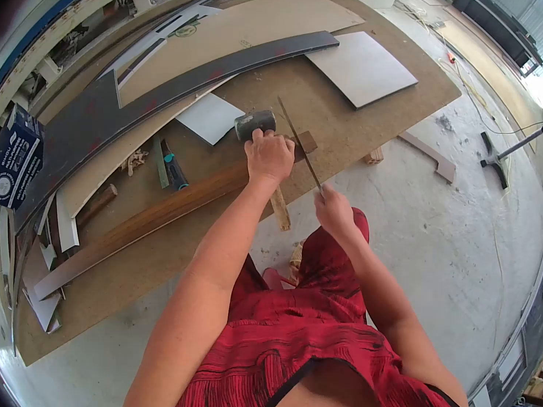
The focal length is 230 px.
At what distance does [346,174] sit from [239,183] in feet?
2.62

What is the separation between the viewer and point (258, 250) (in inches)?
40.16

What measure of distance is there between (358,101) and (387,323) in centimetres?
51.3

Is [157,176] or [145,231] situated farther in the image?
[157,176]

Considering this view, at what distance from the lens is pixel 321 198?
42.9 cm

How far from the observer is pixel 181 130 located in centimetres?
51.1

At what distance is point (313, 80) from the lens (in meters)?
0.53

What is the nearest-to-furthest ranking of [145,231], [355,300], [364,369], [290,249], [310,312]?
[364,369] → [310,312] → [145,231] → [355,300] → [290,249]

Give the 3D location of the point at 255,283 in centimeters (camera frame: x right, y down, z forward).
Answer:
(-4.3, 20.2, 54.6)

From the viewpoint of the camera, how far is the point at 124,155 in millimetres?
448

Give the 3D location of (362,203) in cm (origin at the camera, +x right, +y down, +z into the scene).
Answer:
(45.0, 0.2, 105.8)

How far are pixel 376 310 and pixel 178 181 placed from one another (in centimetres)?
46.5

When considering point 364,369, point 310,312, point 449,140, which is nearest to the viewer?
point 364,369

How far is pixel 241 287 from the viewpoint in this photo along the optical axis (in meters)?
0.51

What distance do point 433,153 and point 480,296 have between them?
1.07 m

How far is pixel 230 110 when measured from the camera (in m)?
0.50

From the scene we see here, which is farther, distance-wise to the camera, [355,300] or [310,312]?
[355,300]

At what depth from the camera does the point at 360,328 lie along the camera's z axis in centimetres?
23.5

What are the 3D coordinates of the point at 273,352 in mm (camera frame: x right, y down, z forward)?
(-1, 149, 190)

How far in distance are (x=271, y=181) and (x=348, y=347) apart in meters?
0.28

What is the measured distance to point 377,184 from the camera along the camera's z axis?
3.547 feet

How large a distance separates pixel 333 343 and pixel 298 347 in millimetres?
37
